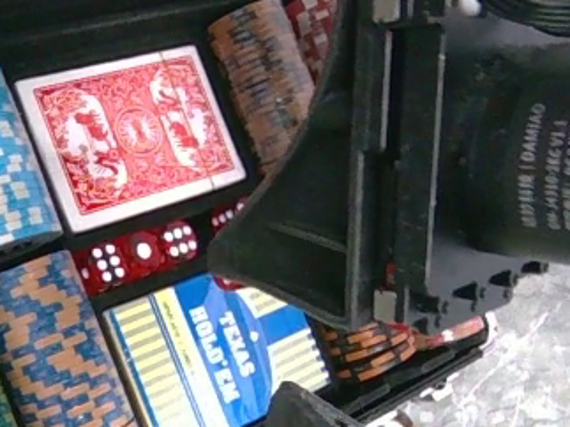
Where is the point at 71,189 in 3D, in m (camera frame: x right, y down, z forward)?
(-0.084, -0.010, 0.296)

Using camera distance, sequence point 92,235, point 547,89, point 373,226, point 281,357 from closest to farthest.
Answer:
point 547,89, point 373,226, point 92,235, point 281,357

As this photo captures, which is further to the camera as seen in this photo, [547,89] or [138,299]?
[138,299]

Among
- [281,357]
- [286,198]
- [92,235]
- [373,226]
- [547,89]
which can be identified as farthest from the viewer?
[281,357]

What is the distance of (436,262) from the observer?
215 mm

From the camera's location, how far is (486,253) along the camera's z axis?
0.760 ft

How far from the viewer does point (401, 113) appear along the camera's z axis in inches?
8.49

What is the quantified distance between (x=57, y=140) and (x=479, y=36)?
16.2 centimetres

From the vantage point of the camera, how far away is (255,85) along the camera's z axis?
0.349 m

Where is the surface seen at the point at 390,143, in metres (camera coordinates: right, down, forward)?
(0.027, -0.018, 0.219)

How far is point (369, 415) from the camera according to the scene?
345 millimetres

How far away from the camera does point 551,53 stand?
20.9 cm

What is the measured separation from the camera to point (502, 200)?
208 mm

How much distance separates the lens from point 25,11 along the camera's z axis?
11.33 inches

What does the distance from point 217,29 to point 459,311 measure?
0.182 metres

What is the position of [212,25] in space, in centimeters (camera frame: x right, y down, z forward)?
(-3.4, -8.4, 35.4)

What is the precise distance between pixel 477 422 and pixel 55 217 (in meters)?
0.268

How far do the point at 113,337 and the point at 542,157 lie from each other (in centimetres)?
16.2

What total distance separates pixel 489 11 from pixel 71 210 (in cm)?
16.2

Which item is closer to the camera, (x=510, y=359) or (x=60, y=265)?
(x=60, y=265)

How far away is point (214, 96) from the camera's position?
0.352 metres

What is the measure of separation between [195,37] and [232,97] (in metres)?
0.031

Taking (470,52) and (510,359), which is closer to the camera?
(470,52)
